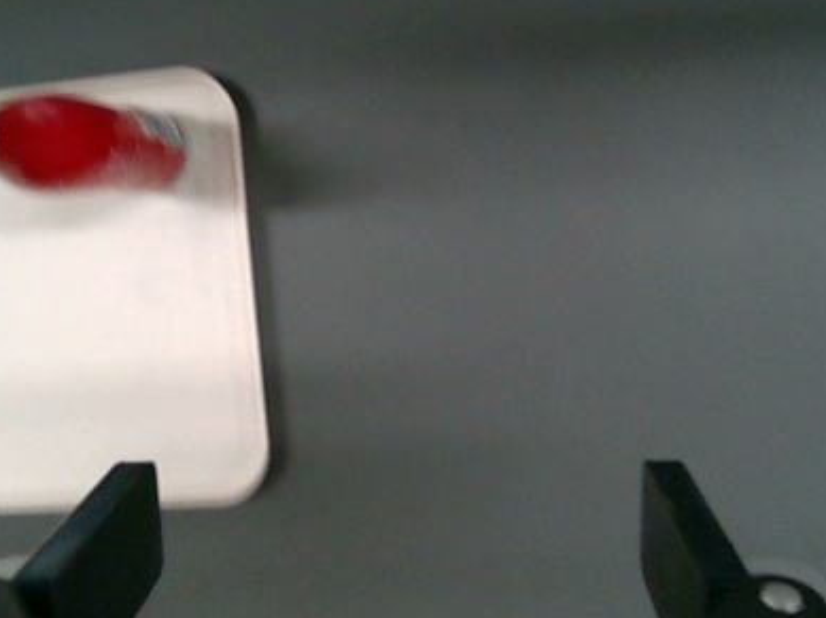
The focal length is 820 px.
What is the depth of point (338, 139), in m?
0.493
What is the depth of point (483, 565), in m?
0.489
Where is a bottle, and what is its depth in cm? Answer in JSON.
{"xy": [54, 141], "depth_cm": 38.5}
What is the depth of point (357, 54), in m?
0.491
